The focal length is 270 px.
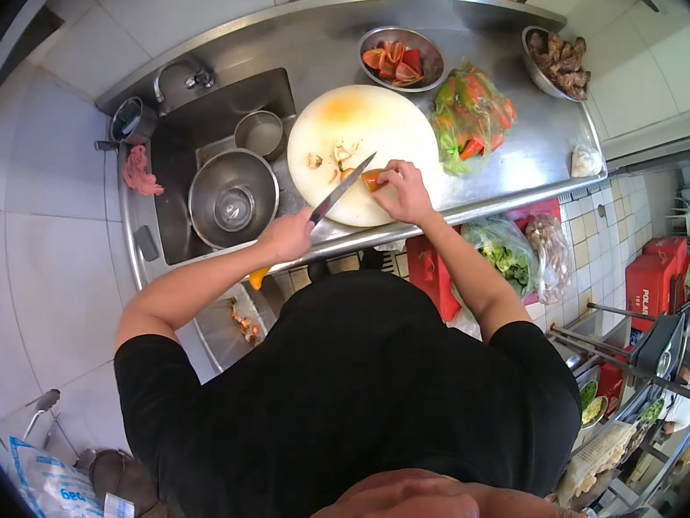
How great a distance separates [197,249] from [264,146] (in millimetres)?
481

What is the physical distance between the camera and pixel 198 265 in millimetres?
362

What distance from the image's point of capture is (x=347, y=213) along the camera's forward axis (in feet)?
1.98

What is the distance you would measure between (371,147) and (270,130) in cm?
53.3

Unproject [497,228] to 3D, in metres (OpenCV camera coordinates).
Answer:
(0.533, -0.100, 0.832)

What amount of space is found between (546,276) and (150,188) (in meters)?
1.29

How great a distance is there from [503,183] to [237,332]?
1295 mm

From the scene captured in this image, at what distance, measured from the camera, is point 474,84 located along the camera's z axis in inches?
21.62

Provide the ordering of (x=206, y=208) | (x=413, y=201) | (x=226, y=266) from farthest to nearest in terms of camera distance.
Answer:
1. (x=206, y=208)
2. (x=413, y=201)
3. (x=226, y=266)

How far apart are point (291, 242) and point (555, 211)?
3.723ft

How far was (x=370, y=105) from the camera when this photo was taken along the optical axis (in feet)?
1.95

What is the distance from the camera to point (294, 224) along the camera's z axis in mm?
477

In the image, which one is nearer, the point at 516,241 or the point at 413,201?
the point at 413,201

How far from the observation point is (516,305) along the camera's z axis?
0.38 meters

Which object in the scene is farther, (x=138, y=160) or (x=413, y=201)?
(x=138, y=160)

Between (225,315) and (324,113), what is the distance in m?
1.01

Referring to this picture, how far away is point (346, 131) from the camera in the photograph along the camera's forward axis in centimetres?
60.2

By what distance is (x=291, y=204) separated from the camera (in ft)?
3.35

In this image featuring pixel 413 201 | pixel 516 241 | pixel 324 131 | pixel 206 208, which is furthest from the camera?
pixel 206 208

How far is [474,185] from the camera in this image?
0.69m

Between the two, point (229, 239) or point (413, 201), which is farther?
point (229, 239)

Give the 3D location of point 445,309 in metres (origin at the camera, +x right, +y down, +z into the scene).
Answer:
(0.390, 0.199, 0.989)

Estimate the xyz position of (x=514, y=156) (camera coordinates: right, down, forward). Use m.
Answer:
(0.546, -0.325, 0.696)
